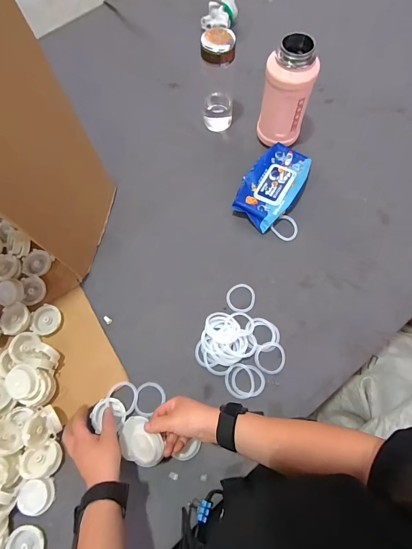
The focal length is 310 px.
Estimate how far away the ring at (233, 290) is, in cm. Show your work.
Edges: (225, 298), (255, 298)
True span ≈ 5.9 cm
Apparent span = 255 - 225 = 30 px
Depth = focal length · true span / apparent span = 310 · 5.9 / 30 = 61.0 cm
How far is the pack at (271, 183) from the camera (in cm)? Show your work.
Edges: (308, 157), (252, 225)
True span ≈ 19.2 cm
Apparent span = √((308 - 252)² + (225 - 157)²) = 88 px
Depth = focal length · true span / apparent span = 310 · 19.2 / 88 = 67.6 cm
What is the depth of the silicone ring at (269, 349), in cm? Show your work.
Edges: (269, 341), (270, 374)
True span ≈ 6.1 cm
Apparent span = √((270 - 269)² + (374 - 341)²) = 33 px
Depth = focal length · true span / apparent span = 310 · 6.1 / 33 = 57.3 cm
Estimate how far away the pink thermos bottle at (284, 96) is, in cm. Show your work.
Edges: (297, 32), (281, 143)
True span ≈ 23.5 cm
Apparent span = √((297 - 281)² + (143 - 32)²) = 112 px
Depth = focal length · true span / apparent span = 310 · 23.5 / 112 = 65.0 cm
